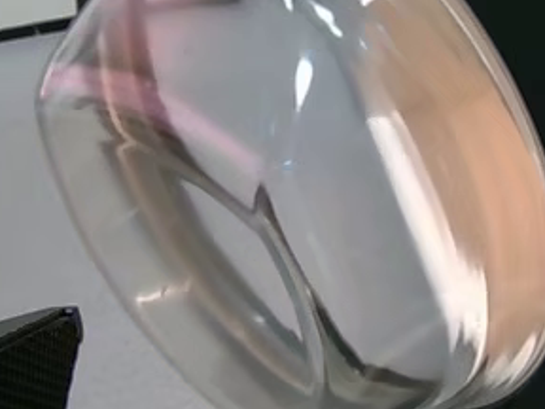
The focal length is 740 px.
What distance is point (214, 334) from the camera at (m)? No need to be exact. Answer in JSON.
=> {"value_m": 0.40}
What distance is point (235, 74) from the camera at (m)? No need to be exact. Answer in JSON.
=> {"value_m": 0.30}
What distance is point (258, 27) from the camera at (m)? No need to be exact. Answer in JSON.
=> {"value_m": 0.29}
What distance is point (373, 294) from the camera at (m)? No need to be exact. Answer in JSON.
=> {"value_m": 0.29}
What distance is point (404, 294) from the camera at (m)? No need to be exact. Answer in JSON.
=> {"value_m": 0.29}
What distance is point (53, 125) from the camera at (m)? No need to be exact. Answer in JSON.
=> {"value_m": 0.39}
